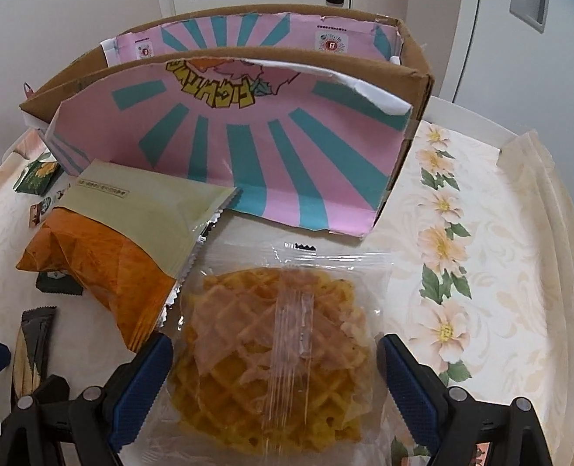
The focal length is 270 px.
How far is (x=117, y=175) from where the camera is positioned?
12.4cm

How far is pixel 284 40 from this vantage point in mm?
210

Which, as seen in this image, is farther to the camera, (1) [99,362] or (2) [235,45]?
(2) [235,45]

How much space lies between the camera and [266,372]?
0.290ft

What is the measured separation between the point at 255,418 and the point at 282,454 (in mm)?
20

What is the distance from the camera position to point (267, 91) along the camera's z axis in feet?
0.328

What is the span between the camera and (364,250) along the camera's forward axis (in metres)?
0.152

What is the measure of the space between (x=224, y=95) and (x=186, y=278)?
0.094 m

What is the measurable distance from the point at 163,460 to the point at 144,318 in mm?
70

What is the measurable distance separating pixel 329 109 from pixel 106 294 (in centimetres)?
12.2

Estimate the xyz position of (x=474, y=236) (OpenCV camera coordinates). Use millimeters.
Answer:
(136, -2, 161)

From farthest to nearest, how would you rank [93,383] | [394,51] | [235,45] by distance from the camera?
[235,45], [394,51], [93,383]

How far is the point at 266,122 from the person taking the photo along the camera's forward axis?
113 mm

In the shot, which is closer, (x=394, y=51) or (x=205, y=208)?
(x=205, y=208)

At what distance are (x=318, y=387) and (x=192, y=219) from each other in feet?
0.328

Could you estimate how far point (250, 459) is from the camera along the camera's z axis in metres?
0.084

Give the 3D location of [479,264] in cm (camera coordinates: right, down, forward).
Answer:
(13.0, 1.7, 14.6)

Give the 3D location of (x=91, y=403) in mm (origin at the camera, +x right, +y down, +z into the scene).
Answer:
(-59, 49, 52)

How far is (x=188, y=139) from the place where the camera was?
133 millimetres

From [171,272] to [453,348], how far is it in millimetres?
150

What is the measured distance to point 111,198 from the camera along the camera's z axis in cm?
11.2

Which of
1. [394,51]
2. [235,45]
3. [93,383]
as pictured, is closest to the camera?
[93,383]
